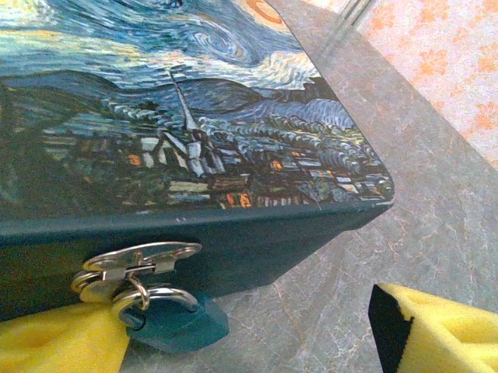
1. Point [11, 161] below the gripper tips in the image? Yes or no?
No
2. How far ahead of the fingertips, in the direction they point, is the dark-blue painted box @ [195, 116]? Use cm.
Around 1.0 centimetres
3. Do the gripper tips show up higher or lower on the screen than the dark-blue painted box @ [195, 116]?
Lower
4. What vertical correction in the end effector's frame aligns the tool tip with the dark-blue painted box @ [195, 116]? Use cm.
Up: 5.4 centimetres
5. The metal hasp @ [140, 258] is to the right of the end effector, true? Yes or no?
No
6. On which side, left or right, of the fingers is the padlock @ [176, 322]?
Left
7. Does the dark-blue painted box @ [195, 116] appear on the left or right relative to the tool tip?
Left
